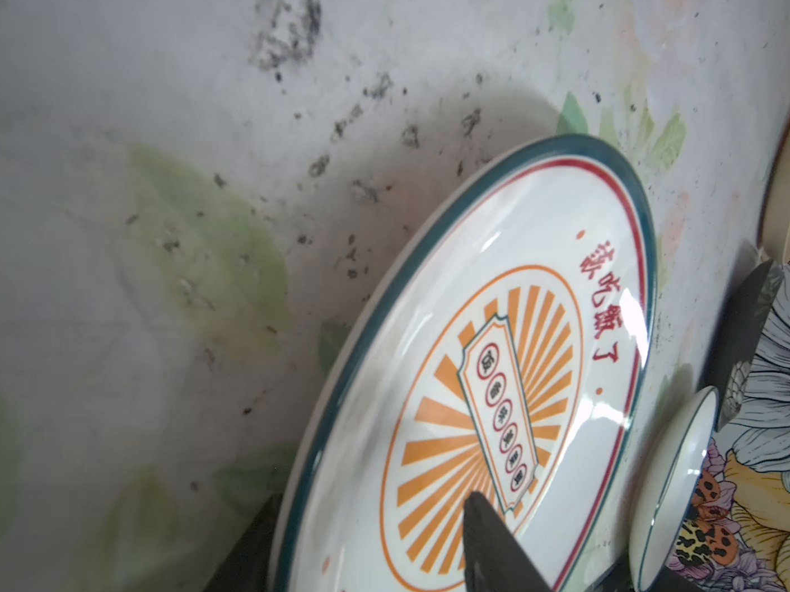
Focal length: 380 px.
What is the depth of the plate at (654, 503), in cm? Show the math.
Real span: about 17.0 cm
Edges: (632, 581), (703, 389)
Span in pixels = sqrt((703 - 632)^2 + (581 - 389)^2) = 205 px
Distance = focal length * real span / span in pixels = 380 * 17.0 / 205 = 31.5 cm
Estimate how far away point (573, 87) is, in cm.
14.0
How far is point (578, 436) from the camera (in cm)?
19.0
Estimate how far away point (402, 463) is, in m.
0.108
